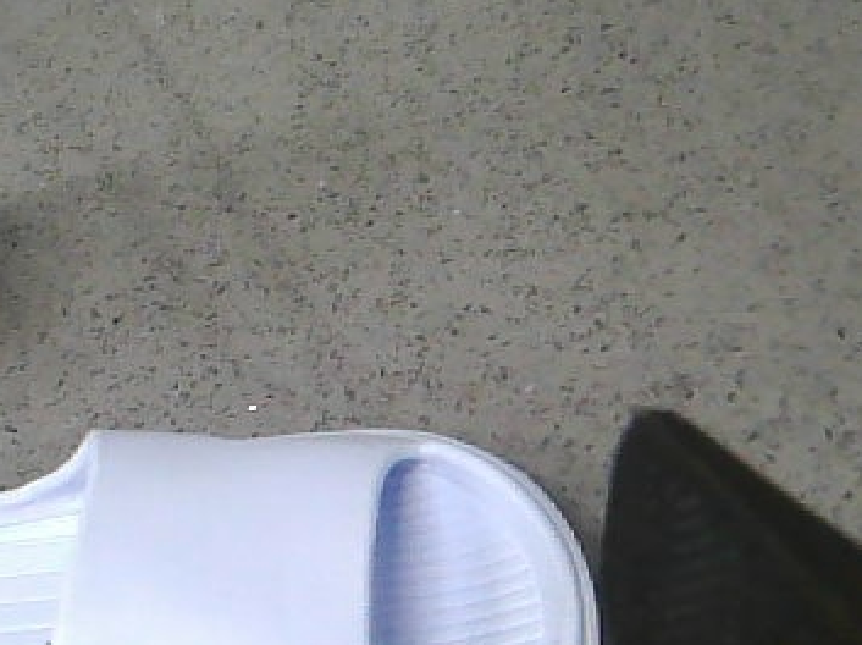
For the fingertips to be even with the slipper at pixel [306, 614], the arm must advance 13 cm.
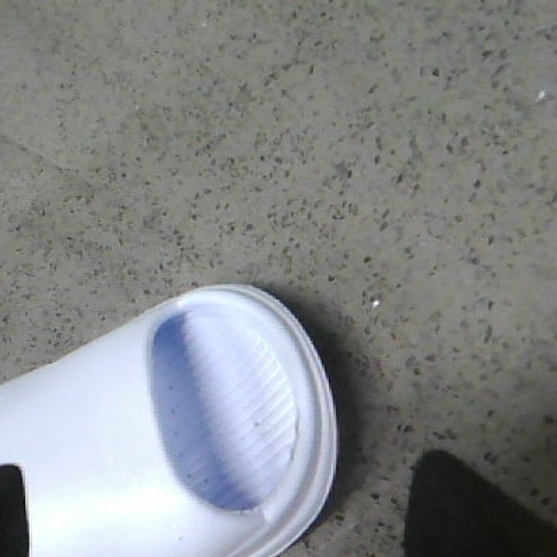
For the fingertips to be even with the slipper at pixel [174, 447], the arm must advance 8 cm.
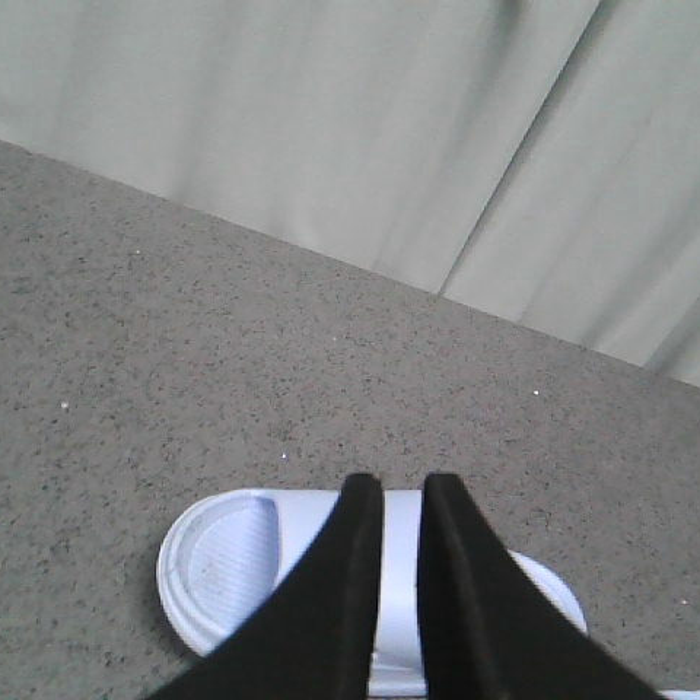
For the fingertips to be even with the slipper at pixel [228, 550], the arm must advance 19 cm.
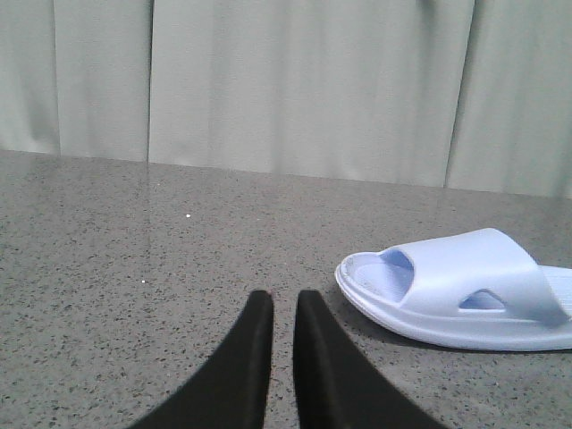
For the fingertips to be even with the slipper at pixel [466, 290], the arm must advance 14 cm.
